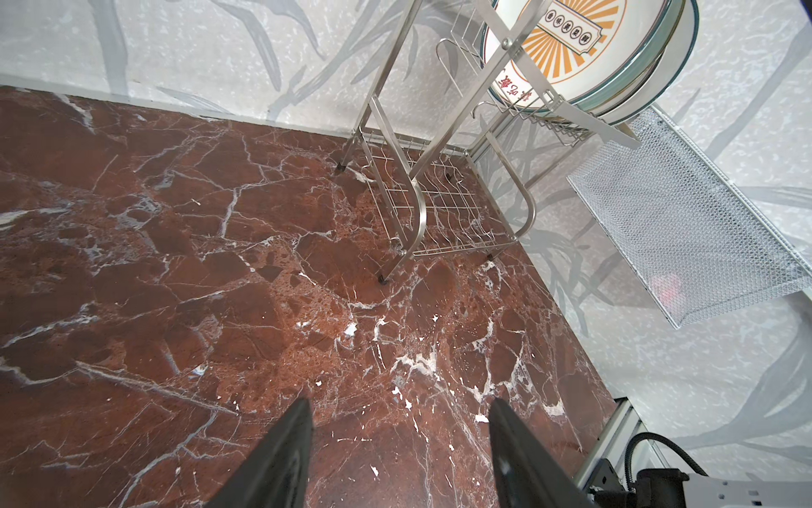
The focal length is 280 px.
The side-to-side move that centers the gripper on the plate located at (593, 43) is 21.4 cm to the right.
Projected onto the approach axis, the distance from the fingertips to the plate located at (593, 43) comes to 32.4 cm.
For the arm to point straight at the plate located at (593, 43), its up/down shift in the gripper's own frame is 14.1 cm up.
